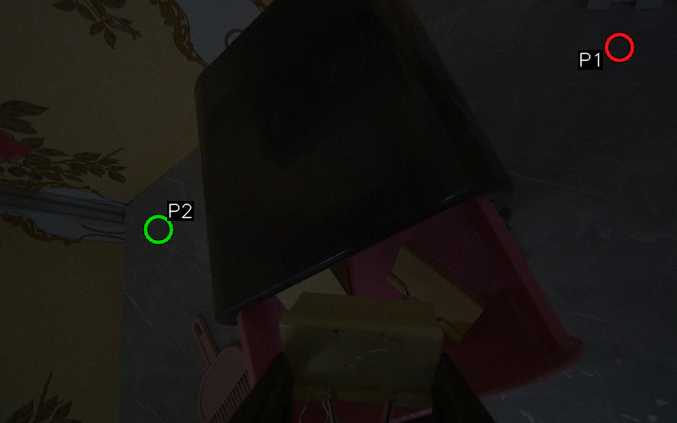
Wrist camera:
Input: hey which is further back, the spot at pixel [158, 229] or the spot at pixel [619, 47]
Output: spot at pixel [158, 229]
